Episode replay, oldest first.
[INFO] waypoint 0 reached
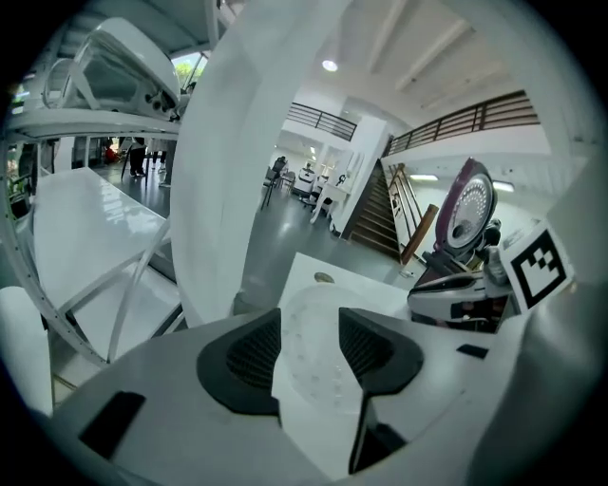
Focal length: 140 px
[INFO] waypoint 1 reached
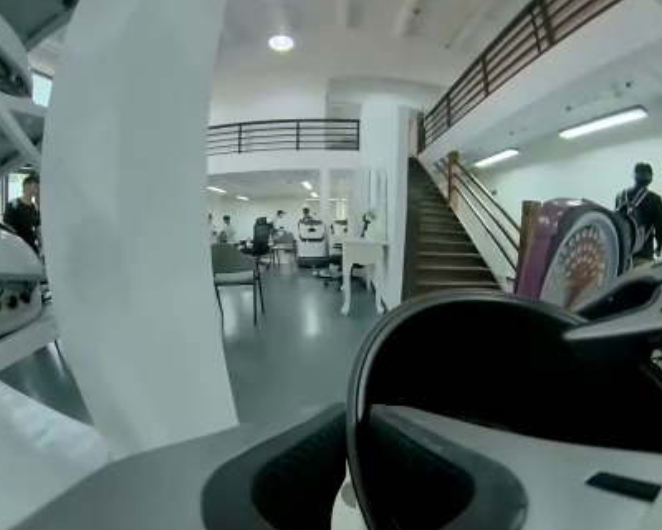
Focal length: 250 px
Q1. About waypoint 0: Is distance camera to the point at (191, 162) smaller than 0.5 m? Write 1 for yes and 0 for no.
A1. 1

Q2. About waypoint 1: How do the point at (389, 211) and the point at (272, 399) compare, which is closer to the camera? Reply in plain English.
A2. That would be the point at (272, 399).

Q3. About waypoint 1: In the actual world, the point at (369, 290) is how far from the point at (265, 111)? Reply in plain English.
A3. My estimate is 4.76 m.

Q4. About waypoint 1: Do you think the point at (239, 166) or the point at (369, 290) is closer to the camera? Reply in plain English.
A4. The point at (369, 290), I think.

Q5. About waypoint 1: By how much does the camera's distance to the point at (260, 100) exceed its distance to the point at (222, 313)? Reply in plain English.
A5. It's 2.55 m deeper.

